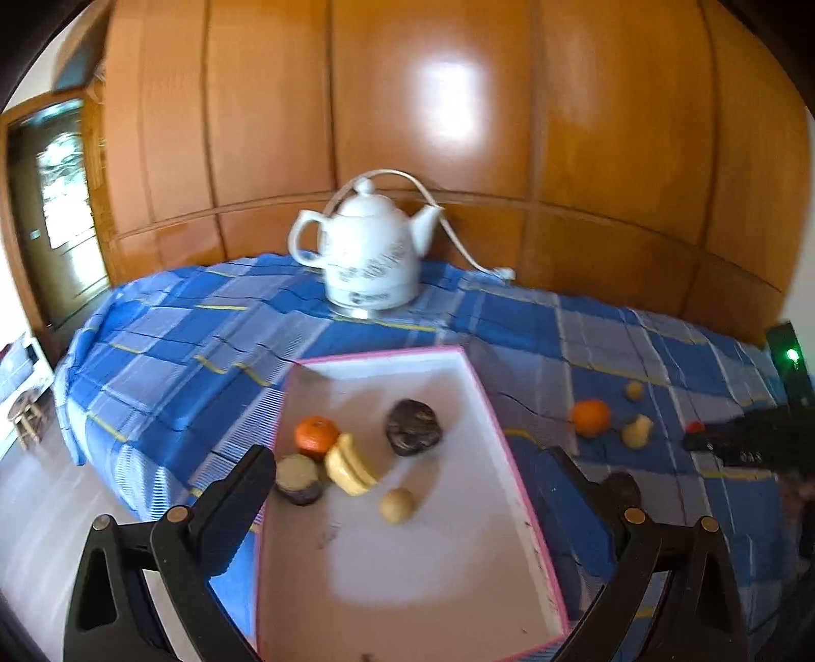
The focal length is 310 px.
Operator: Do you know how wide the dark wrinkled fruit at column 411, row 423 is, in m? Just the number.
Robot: 0.044
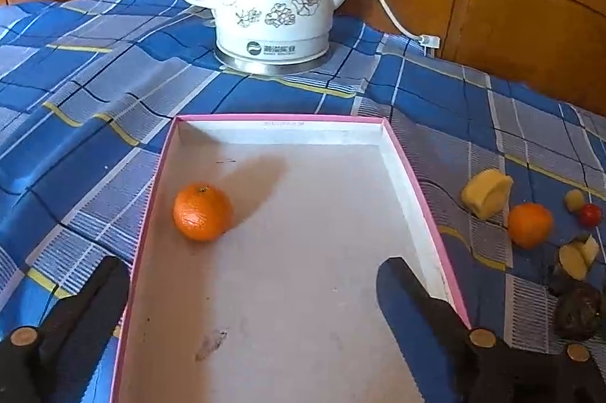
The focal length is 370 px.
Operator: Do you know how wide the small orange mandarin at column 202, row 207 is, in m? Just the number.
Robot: 0.038
